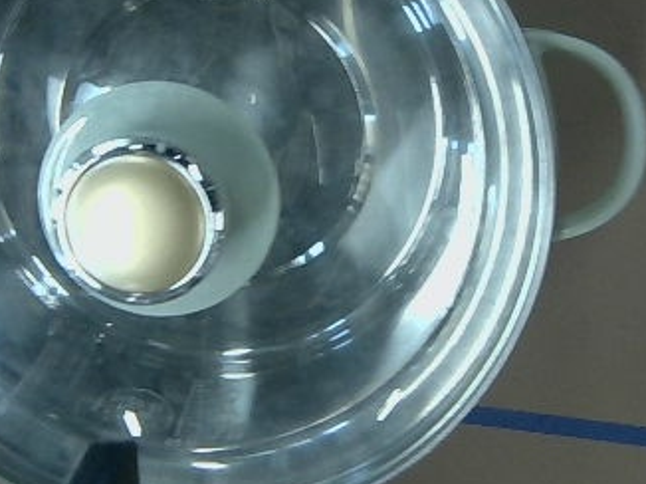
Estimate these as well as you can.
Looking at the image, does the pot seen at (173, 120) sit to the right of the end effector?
no

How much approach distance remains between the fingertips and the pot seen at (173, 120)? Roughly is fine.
Looks like 11 centimetres.

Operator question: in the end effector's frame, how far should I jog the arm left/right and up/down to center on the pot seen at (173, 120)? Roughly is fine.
Shift 6 centimetres left and 5 centimetres up.

